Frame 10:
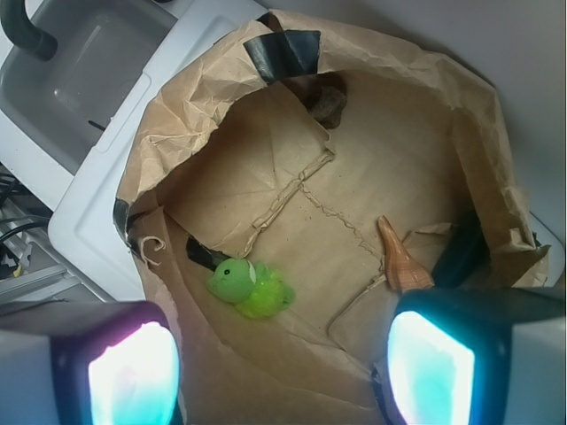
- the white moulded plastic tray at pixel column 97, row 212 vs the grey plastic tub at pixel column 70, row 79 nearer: the white moulded plastic tray
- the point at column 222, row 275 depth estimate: 225 mm
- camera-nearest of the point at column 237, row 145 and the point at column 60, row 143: the point at column 237, row 145
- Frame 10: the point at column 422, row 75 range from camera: 159 mm
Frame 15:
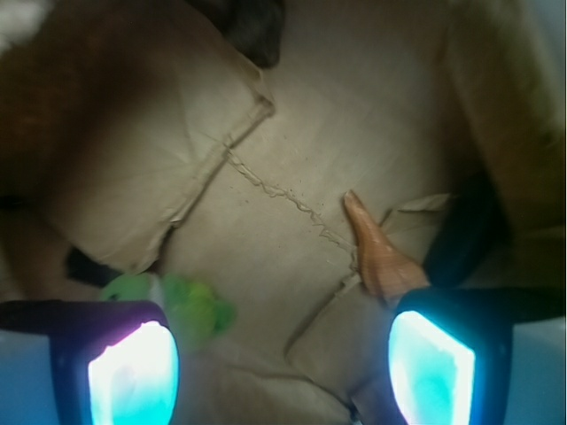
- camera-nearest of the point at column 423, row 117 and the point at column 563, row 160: the point at column 563, row 160
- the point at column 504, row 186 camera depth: 122 mm
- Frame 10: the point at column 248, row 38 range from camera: 138 mm
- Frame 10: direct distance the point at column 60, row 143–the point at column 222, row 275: 241 mm
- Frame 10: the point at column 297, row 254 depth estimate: 262 mm
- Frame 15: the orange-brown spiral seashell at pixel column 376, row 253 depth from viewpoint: 163 mm
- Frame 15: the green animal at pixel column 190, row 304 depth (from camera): 153 mm
